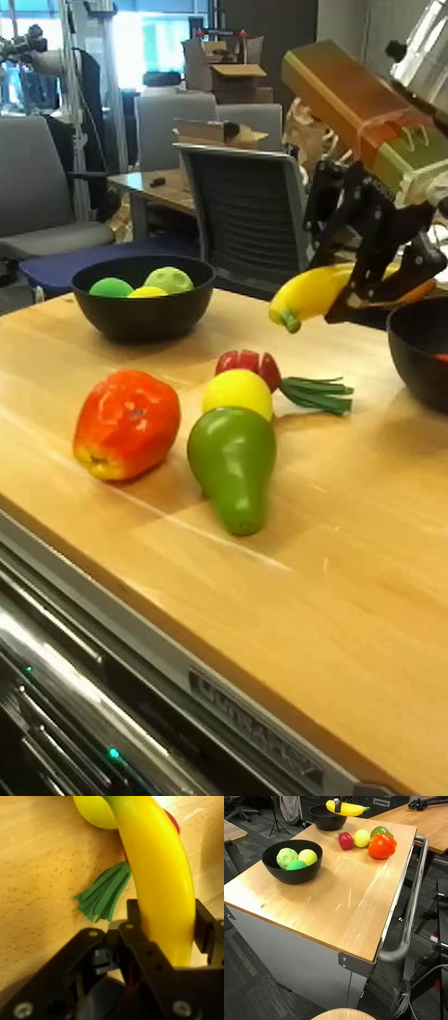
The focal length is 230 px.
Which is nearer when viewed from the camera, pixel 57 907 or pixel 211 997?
pixel 211 997

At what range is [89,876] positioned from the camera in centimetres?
23.4

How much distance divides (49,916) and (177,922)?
13.6cm

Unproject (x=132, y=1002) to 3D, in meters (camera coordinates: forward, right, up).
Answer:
(0.077, 0.007, -0.032)

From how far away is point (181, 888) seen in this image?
13.1 cm

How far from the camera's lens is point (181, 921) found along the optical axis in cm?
13.5

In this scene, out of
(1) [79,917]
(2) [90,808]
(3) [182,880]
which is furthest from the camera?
(1) [79,917]

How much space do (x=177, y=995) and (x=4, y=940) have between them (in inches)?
7.37

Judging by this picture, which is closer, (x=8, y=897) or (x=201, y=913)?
(x=201, y=913)

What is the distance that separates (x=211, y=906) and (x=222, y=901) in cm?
2.1

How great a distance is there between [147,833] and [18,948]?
0.536 ft

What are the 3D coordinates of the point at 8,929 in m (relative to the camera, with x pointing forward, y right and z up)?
(0.216, -0.093, -0.020)

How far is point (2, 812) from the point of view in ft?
0.663

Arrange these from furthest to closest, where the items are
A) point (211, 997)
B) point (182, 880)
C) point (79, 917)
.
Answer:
point (79, 917), point (182, 880), point (211, 997)

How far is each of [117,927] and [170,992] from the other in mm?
62

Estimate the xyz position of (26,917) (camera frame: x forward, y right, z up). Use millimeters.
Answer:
(220, -79, -9)

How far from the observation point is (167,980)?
77 millimetres

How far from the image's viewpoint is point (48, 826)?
0.709 feet

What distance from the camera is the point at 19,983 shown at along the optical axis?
226 millimetres

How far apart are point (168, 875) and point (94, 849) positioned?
4.76 inches

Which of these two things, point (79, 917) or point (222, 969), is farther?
point (79, 917)

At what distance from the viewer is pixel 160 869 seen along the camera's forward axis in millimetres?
130

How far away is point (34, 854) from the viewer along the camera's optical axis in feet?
0.706
